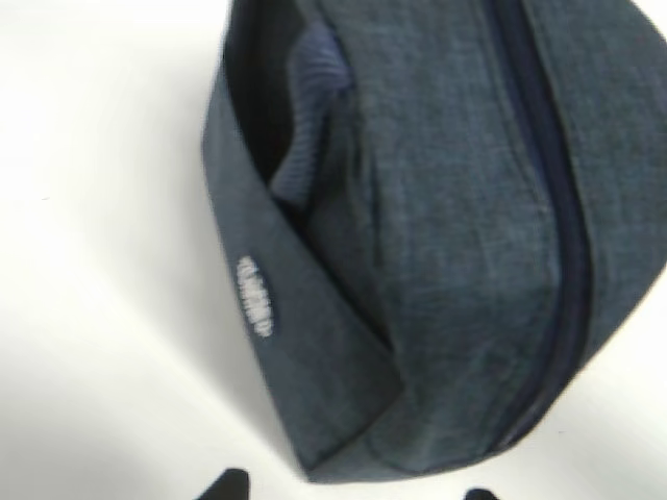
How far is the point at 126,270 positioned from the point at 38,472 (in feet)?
0.333

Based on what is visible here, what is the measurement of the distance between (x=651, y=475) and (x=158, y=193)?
1.032ft

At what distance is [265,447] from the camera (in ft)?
0.843

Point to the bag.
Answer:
(438, 230)

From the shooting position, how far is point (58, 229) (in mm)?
273

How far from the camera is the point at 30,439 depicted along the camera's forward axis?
0.798 feet

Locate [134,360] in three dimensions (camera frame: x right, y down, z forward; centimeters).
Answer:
(-10.4, 6.5, 26.5)

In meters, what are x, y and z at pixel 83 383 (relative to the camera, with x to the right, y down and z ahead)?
(-0.126, 0.074, 0.258)

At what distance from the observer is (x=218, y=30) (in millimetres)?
329

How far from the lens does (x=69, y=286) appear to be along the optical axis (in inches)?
10.48

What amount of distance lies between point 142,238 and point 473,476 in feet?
0.713

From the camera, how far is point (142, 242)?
28.3 cm

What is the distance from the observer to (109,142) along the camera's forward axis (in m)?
0.294

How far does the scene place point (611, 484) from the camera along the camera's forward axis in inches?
10.89

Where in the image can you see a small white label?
(252, 297)

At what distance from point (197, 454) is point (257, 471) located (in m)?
0.031
